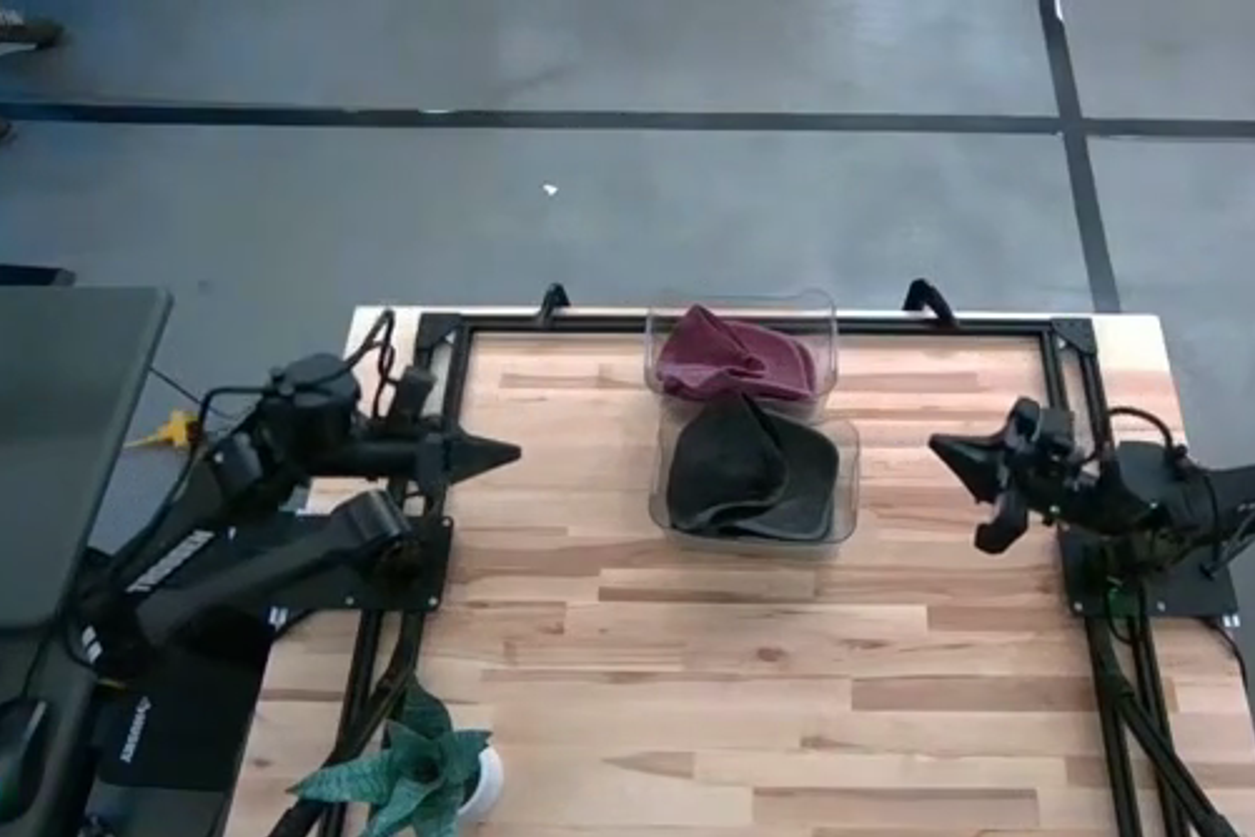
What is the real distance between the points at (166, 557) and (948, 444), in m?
0.752
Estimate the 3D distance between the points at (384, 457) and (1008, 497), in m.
0.594
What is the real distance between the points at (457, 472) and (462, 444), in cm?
2.8
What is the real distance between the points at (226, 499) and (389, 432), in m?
0.148
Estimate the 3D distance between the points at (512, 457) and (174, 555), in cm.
31.5
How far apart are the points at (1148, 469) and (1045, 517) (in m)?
0.123
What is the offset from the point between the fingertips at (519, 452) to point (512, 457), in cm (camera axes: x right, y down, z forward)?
-0.5, 0.5, -1.0
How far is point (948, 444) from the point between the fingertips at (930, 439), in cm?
2.0
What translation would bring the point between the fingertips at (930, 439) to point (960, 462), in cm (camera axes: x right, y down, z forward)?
2.8, 2.3, -1.2
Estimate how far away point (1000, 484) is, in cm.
78.4
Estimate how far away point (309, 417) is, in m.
0.696
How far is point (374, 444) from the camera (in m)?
0.766
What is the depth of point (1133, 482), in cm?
70.6
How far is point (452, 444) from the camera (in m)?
0.781
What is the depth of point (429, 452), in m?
0.721
